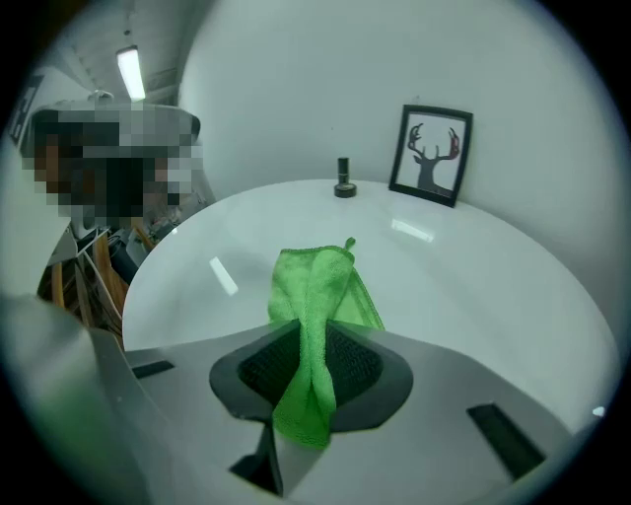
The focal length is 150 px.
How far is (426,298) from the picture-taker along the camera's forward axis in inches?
4.88

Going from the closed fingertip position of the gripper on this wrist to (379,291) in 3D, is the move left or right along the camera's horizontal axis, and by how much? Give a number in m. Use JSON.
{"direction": "right", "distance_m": 0.071}

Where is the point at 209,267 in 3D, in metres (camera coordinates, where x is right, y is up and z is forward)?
(-0.160, -0.025, 0.198)

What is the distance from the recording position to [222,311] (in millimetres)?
143

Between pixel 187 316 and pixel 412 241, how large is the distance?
0.306 meters

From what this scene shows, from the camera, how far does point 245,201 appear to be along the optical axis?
379 mm

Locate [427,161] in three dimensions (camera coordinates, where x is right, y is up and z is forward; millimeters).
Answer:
(235, 189, 241)

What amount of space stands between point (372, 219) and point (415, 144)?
0.215 meters

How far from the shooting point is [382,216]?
23.8 centimetres

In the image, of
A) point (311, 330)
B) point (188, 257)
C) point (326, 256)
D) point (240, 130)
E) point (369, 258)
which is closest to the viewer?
point (311, 330)

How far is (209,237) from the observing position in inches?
10.44

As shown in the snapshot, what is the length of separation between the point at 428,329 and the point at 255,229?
0.279 meters

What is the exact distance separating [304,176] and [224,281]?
20.36 inches

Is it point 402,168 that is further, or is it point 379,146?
point 379,146

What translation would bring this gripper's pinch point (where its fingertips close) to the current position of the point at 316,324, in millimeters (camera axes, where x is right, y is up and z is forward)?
(8, -3, 1)

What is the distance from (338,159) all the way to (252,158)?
2.227 ft

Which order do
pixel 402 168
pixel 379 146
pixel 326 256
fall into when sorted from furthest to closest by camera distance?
pixel 379 146, pixel 402 168, pixel 326 256

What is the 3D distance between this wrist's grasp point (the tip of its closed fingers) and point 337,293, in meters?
0.034

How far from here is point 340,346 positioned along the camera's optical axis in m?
0.088

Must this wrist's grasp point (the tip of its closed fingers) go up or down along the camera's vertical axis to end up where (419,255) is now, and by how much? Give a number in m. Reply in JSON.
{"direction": "up", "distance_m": 0.047}

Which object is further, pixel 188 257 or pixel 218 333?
pixel 188 257

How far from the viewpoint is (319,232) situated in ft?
0.738

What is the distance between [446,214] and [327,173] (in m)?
0.383

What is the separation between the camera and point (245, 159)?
0.804 m

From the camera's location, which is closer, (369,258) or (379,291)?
(379,291)

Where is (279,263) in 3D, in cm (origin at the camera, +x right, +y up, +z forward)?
(-3.5, -1.2, 14.2)

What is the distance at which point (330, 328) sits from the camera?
0.099 meters
